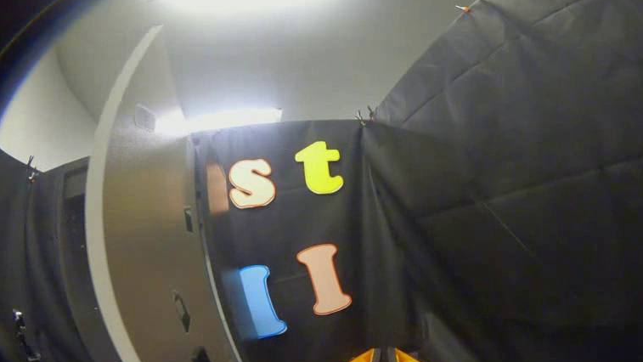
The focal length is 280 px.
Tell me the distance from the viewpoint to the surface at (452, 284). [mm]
Approximately 752 millimetres.
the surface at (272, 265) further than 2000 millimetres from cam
No.
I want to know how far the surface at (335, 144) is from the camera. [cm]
Approximately 132.8 centimetres.
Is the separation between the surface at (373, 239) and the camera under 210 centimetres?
Yes.
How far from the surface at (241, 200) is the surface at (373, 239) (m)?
Approximately 0.592 metres.
